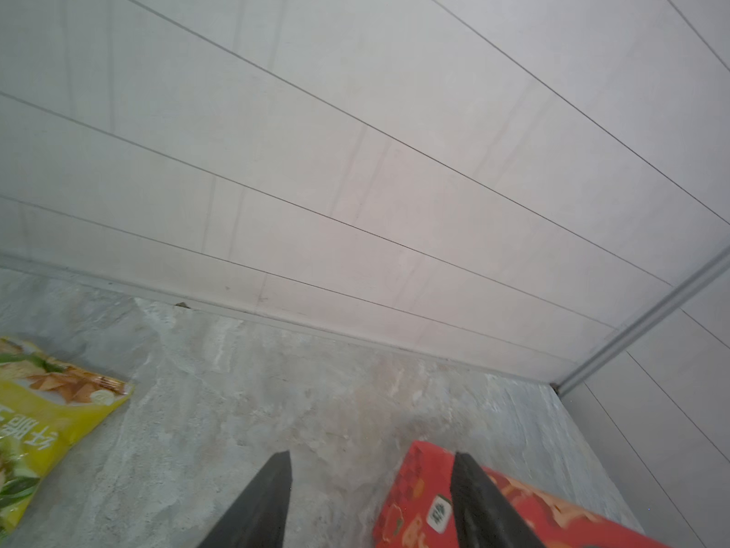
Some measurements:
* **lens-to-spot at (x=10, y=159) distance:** 38 centimeters.
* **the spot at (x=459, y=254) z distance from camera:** 52 centimeters.
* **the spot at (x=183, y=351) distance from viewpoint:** 41 centimeters.
